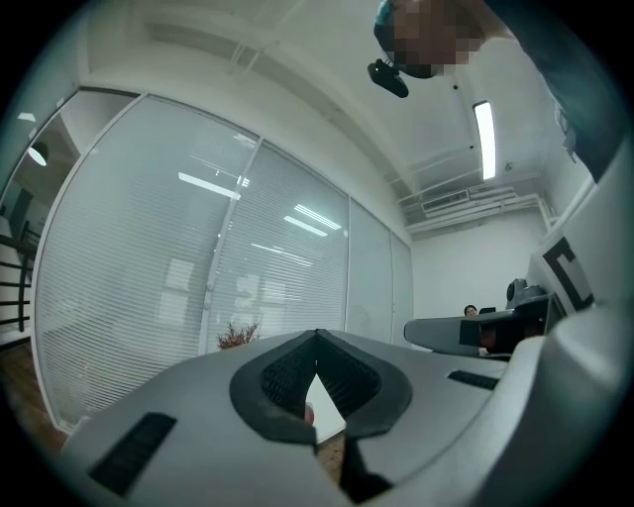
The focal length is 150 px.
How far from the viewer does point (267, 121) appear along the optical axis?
1.114 m

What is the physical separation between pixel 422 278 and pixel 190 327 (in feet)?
10.590

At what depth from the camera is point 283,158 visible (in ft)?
3.882

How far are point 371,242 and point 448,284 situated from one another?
5.976ft

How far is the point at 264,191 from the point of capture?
39.80 inches

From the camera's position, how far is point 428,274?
240.4 cm

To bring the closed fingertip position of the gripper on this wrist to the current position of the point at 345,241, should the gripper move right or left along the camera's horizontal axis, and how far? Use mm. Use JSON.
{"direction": "right", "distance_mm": 269}

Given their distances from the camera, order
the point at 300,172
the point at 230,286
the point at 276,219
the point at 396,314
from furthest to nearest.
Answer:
the point at 396,314, the point at 300,172, the point at 276,219, the point at 230,286

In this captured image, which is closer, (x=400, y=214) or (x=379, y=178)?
(x=379, y=178)

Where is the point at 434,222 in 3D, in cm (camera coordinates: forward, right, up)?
(234.8, 219.1, 58.4)

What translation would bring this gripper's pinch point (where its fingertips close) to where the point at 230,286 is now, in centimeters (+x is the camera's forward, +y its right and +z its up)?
(65.0, -49.5, -13.3)

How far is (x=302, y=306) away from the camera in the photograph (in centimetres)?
102.9

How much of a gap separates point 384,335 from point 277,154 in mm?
2273

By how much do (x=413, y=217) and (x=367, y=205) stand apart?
1.710 meters

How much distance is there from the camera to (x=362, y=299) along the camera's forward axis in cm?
145.2

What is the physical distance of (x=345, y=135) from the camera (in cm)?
195.8

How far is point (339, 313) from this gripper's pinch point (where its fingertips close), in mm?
1229

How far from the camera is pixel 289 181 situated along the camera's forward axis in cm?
117.3

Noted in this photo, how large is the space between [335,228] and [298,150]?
0.862 meters

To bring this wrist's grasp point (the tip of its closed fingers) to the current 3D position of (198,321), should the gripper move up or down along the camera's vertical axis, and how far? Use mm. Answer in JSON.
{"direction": "down", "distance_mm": 296}

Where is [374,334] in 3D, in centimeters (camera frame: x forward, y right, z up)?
(149.6, 64.8, -90.8)

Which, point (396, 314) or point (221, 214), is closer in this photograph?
point (221, 214)

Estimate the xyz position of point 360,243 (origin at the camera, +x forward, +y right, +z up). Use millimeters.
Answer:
(1609, 473, 115)

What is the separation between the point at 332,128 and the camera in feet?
5.861

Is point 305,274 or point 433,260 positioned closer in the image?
point 305,274

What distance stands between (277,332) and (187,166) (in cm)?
119.5

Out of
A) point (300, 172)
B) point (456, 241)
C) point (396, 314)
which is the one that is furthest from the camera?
point (456, 241)
